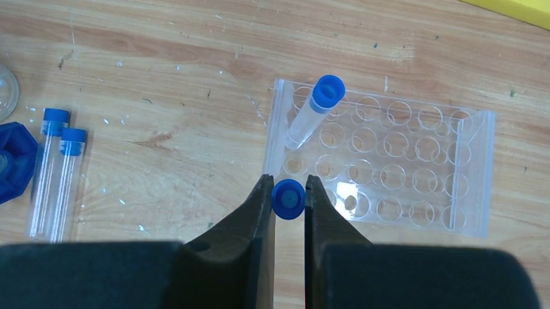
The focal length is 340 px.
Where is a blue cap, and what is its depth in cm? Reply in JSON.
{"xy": [288, 191], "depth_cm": 12.4}
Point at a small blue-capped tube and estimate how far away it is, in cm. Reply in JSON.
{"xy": [56, 116], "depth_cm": 21.4}
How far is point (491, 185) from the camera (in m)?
0.232
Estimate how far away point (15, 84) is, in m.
0.224
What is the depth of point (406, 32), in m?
0.243
